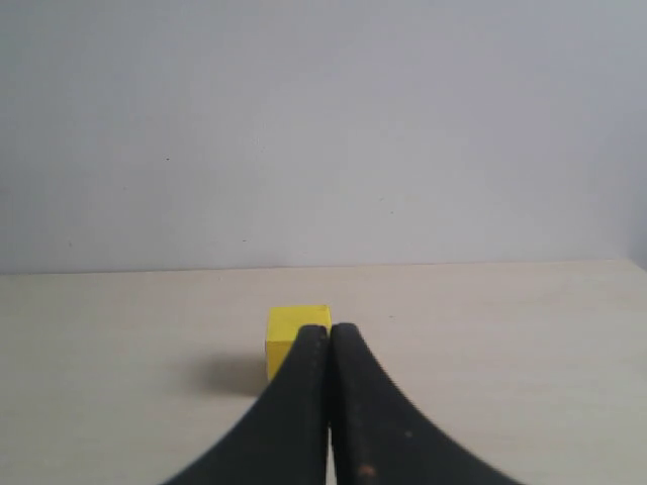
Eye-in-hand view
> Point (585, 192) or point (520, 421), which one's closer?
Point (520, 421).
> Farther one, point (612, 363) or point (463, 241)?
Point (463, 241).
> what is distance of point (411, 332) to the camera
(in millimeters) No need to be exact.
527 millimeters.
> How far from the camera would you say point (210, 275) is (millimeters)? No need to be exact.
672 millimeters.
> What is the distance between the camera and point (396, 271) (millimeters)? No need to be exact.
679 millimeters.
